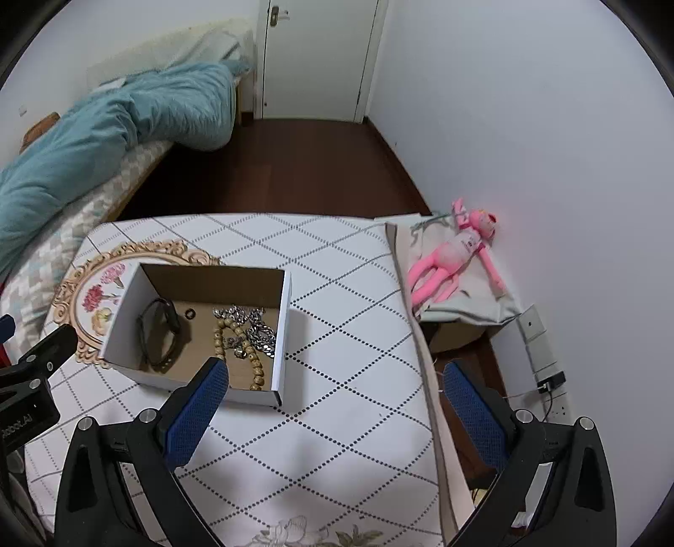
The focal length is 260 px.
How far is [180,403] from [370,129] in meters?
2.179

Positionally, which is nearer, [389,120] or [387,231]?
[387,231]

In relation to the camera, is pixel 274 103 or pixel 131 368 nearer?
pixel 131 368

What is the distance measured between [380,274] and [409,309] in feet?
0.227

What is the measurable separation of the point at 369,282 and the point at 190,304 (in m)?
0.231

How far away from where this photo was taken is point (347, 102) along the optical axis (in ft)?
5.785

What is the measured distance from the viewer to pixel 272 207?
1.088 meters

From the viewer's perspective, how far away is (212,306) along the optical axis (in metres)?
0.285

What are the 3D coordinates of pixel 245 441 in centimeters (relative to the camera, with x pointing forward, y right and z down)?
(20.7, -8.6, 15.0)

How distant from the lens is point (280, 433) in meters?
0.218

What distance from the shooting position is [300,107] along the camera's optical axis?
1761mm

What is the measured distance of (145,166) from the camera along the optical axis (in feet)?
1.785

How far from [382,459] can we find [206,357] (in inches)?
8.32

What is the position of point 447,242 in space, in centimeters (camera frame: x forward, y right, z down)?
(71.9, 33.6, -12.8)

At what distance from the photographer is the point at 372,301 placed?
323 mm

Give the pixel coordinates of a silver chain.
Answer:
[257,332]

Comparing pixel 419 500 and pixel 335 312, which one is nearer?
pixel 419 500

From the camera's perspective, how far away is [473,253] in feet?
2.302
